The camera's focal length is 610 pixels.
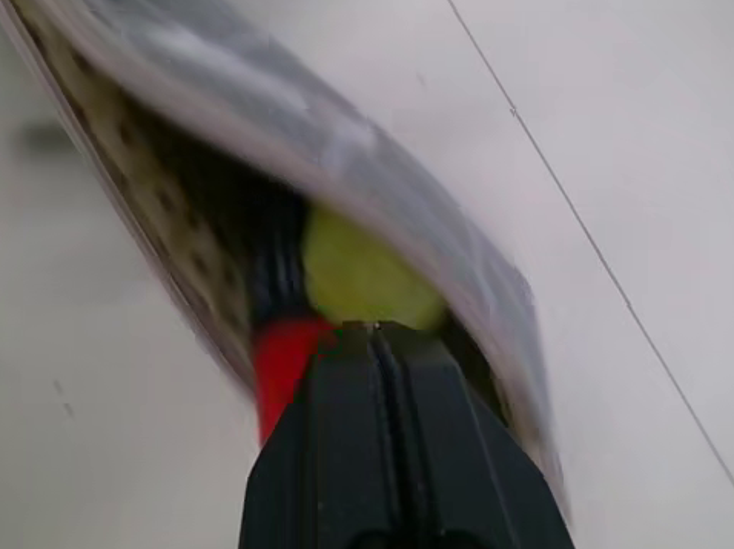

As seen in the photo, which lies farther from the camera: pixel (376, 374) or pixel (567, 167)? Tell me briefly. Pixel (567, 167) lies farther out.
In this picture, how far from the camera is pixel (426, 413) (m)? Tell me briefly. 0.067 meters, roughly.
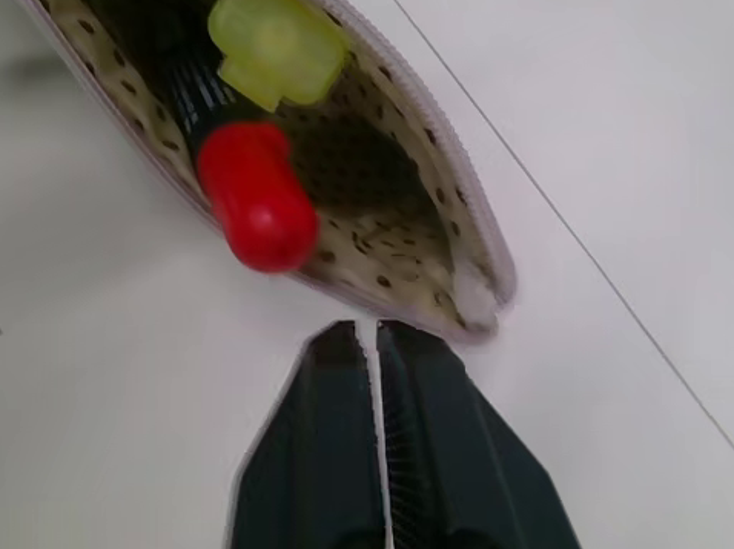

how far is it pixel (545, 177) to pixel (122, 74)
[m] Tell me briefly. They're about 0.204 meters apart.
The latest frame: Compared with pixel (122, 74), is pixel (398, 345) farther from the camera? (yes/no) no
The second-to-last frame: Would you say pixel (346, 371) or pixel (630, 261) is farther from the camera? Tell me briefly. The more distant is pixel (630, 261).
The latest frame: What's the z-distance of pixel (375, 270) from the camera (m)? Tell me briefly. I'd say 0.165 meters.
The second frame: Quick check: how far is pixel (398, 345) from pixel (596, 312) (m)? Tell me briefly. roughly 0.219 meters
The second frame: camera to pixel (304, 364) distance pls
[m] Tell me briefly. Roughly 0.080 meters.
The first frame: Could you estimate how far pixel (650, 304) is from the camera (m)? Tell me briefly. Looks like 0.285 meters.
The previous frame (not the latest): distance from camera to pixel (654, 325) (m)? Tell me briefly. Somewhere near 0.283 meters.
